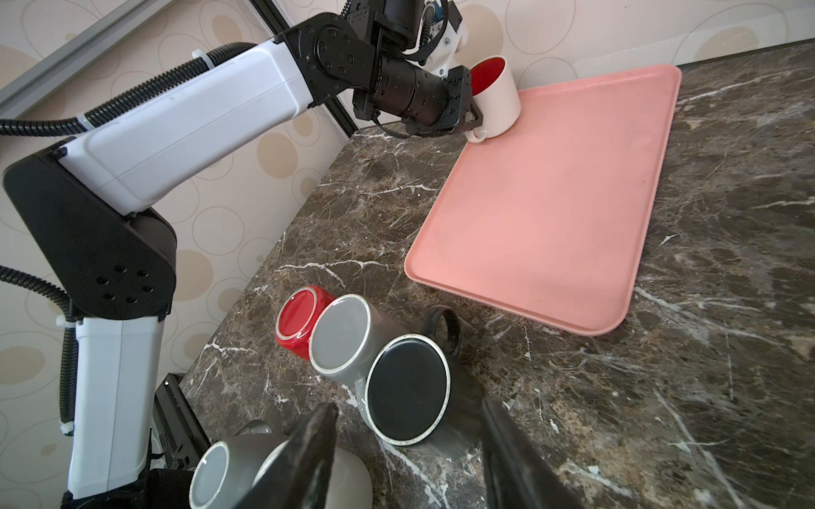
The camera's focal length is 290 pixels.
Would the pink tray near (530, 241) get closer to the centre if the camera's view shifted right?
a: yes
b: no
a

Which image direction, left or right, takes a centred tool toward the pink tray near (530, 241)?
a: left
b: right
b

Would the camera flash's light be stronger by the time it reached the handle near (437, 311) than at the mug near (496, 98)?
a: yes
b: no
a

